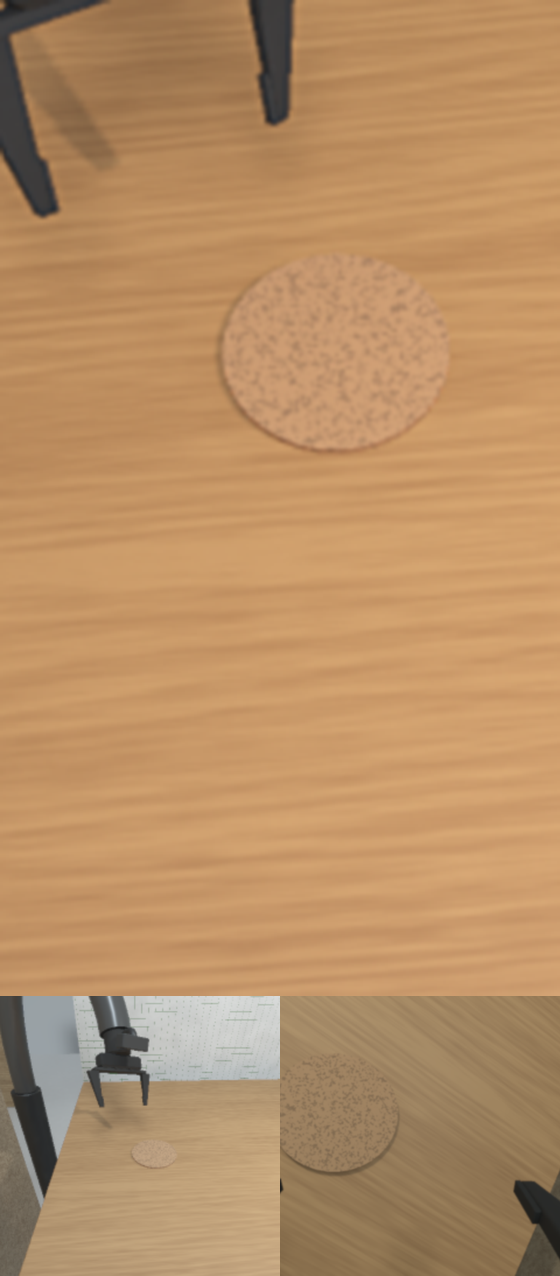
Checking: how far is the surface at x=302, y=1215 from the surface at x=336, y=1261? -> 4.2 centimetres
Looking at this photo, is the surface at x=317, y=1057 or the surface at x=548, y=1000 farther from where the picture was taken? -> the surface at x=548, y=1000
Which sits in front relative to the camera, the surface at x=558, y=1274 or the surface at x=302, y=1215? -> the surface at x=302, y=1215
